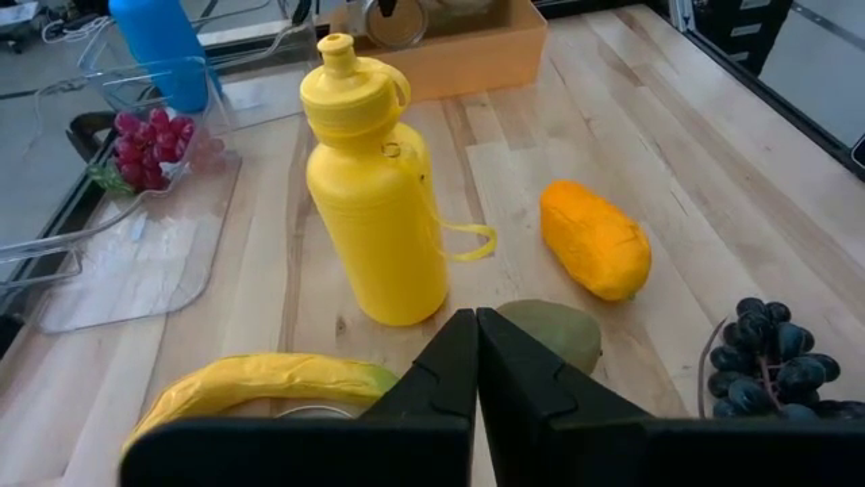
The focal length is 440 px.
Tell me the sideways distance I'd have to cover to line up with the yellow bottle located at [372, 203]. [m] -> 0.045m to the left, more or less.
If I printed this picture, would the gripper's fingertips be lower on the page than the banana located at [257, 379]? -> No.
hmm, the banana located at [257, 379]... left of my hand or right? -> I'm going with left.
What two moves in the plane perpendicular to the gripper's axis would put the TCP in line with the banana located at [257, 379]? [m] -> The alignment correction needed for the banana located at [257, 379] in the end effector's frame is 0.123m to the left and 0.115m down.
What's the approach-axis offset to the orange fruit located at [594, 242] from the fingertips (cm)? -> About 18.8cm along the axis.
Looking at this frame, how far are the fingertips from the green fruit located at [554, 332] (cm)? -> The green fruit located at [554, 332] is 16.5cm away.
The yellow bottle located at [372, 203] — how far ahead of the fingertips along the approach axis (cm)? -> 13.0cm from the fingertips.
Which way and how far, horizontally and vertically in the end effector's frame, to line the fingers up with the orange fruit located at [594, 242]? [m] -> The gripper should go 0.098m to the right and 0.044m down.
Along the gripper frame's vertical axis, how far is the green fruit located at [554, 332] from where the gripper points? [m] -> The TCP, moving up or down in the tool frame to center on the green fruit located at [554, 332], needs to go 0.080m down.
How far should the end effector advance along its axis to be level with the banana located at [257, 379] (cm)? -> Approximately 13.2cm.
